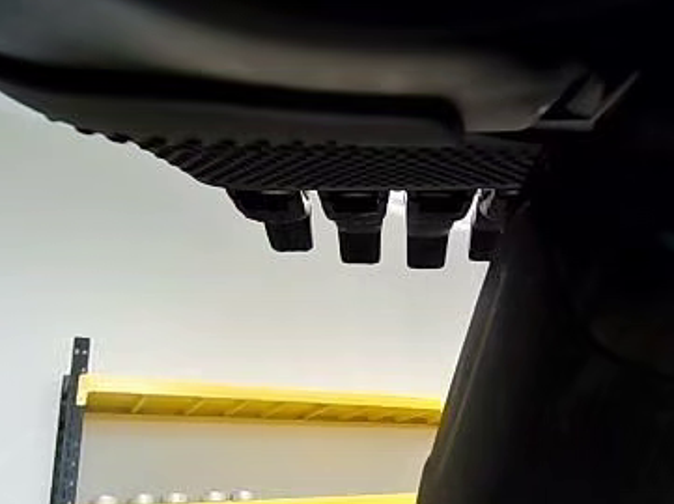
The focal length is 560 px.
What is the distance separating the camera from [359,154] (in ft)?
0.25

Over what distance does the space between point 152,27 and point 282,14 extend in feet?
0.04

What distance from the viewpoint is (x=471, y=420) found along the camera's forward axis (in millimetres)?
66

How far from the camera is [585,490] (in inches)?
2.31

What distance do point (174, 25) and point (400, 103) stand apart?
2.2 cm

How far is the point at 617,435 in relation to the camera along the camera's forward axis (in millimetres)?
56

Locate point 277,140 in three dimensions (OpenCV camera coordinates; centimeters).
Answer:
(-0.7, -1.3, 7.1)

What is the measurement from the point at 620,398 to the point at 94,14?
63 millimetres

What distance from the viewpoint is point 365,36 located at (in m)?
0.05

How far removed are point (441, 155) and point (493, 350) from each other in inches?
0.99

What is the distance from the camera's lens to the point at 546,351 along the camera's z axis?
5.8 cm

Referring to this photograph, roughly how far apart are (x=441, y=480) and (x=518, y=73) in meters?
0.05

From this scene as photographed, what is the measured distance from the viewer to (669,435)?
55mm

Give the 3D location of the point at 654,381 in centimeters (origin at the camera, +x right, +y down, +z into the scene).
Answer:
(3.3, 1.3, 5.4)

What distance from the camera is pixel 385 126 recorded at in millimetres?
63

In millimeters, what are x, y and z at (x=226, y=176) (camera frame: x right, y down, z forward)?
(-16, -11, 88)

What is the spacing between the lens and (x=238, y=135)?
0.225 ft
